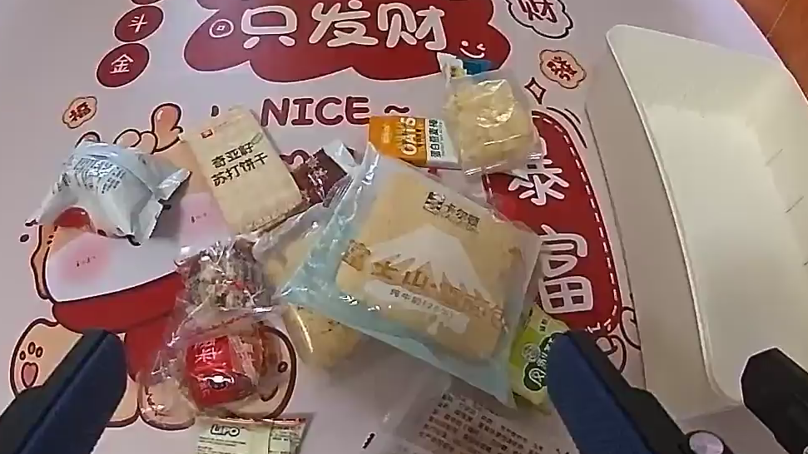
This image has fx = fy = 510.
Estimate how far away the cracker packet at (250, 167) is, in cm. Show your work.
Actual size ≈ 5.7 cm
Edges: (209, 192), (277, 152)
Size in pixels = sqrt((277 - 209)^2 + (192 - 152)^2) = 79 px
Depth = focal length * actual size / size in pixels = 510 * 5.7 / 79 = 36.8 cm
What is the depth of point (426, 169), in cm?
37.8
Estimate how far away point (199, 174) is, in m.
0.38
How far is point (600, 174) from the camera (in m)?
0.38
